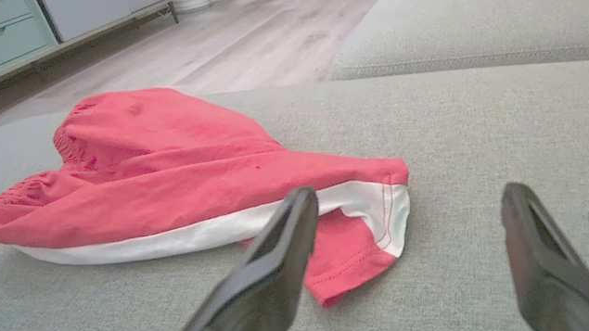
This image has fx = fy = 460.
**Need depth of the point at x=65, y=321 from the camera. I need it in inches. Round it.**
12 in.

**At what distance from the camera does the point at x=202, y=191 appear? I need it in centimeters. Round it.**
32 cm.

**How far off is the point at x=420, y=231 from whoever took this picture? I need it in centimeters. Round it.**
27 cm.

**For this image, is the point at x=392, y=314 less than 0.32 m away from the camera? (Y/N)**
Y.

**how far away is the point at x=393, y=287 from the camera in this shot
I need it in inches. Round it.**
10 in.

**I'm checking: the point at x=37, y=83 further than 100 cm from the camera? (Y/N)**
Y.

